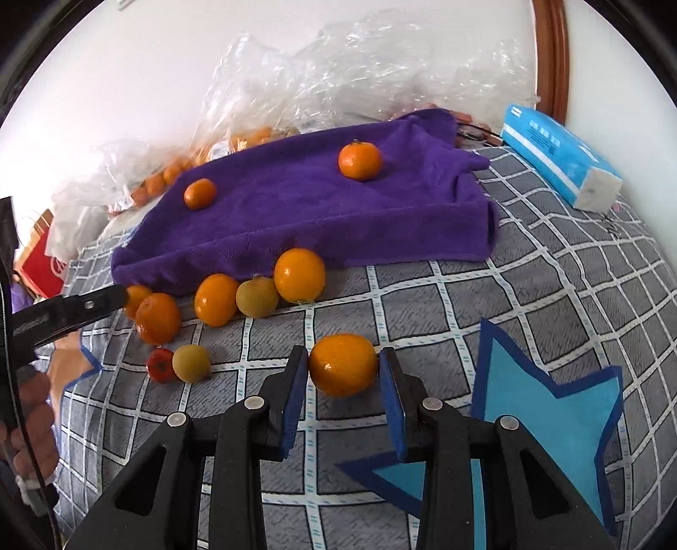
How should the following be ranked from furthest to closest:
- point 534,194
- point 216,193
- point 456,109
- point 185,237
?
point 456,109 > point 216,193 > point 185,237 > point 534,194

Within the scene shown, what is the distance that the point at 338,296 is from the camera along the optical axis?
16.8cm

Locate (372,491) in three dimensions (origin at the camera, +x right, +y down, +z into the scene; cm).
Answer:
(1.2, 8.8, 8.8)

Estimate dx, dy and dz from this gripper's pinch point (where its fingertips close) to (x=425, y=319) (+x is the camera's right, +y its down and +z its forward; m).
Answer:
(0.046, -0.019, 0.016)

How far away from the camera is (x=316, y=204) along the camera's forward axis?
0.759 feet

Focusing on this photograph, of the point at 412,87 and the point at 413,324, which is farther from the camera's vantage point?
the point at 412,87

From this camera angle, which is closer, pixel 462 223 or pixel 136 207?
pixel 462 223

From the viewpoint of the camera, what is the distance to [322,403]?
0.122 m

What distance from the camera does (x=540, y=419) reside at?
0.092 meters

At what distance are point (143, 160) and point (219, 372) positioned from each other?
44.9cm

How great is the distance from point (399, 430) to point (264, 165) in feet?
1.093

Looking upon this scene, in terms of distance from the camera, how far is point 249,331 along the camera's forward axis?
0.160 meters

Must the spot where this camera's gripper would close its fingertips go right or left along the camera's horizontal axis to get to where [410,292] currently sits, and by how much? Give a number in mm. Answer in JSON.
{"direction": "right", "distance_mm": 40}

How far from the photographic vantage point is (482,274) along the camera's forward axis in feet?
0.516

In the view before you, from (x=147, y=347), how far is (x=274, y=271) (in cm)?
12.9

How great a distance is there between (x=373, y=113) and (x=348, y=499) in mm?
404

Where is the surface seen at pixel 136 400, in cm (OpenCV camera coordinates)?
(-15.0, 8.0, 13.1)

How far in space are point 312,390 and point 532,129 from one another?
0.340 metres

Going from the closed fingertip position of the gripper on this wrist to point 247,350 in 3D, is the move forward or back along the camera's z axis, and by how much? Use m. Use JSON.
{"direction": "forward", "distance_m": 0.022}

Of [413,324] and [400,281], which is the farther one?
[400,281]

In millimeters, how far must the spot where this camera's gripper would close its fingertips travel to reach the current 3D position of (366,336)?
22

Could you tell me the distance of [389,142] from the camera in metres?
0.277

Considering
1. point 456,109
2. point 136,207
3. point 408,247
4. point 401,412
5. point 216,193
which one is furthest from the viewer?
point 136,207

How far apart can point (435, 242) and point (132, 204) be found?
0.495m

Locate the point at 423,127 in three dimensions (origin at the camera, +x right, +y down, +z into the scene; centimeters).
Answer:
(10.0, -20.1, 26.9)

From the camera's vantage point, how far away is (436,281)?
15.9cm

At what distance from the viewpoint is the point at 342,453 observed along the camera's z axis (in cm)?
10.3
